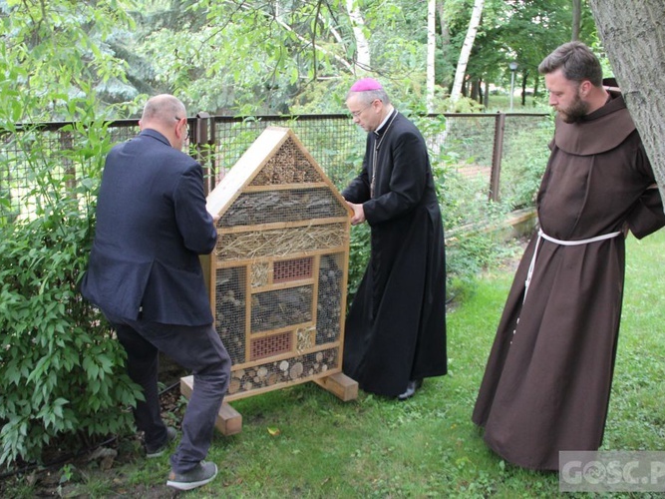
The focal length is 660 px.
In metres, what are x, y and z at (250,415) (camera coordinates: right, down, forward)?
(-0.51, 1.04, 4.10)

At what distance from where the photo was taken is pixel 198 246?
304cm

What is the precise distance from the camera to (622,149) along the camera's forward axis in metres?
3.17

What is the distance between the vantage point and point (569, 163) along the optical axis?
3.37m

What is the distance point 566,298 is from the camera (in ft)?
10.9

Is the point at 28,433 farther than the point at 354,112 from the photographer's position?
No

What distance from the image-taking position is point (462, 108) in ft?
44.5

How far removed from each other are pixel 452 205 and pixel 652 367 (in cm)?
215

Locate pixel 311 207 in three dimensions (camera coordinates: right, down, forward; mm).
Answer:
(-124, -250, 3867)

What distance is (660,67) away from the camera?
223 centimetres

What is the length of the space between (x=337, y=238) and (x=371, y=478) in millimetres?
1417

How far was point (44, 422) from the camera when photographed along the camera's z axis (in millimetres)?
3001

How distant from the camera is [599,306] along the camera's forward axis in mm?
3294

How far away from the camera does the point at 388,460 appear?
363 cm

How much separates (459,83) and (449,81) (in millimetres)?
7608

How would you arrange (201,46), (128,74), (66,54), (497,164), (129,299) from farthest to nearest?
(128,74), (497,164), (201,46), (66,54), (129,299)

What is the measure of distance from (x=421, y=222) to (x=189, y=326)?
175 cm

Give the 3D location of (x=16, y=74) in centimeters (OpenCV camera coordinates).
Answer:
(-144, -80, 296)

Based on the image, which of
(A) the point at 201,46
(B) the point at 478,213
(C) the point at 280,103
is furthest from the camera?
(C) the point at 280,103

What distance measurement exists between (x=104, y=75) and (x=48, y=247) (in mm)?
2395

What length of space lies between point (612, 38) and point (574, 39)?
7548 millimetres

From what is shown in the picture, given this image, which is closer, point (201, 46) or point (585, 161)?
point (585, 161)

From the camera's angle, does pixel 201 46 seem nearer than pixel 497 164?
Yes
